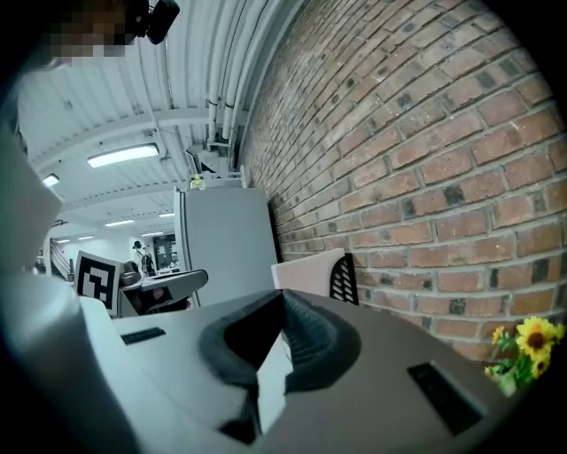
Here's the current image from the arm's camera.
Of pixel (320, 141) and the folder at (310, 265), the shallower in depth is the folder at (310, 265).
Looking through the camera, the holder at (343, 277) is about 371 millimetres away.
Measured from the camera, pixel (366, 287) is 355 millimetres away.
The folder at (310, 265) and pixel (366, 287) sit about 201 millimetres from each other.
